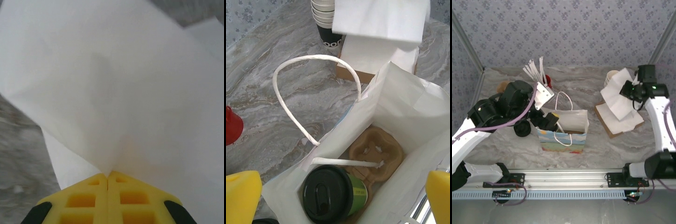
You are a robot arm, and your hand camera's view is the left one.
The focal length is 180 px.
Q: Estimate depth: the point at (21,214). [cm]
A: 38.5cm
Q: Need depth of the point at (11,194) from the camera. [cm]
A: 39.8cm
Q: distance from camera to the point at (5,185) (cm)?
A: 40.5cm
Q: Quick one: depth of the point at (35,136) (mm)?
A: 390mm
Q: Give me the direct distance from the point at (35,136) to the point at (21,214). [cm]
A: 17.1cm
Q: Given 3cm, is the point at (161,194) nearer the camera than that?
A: no
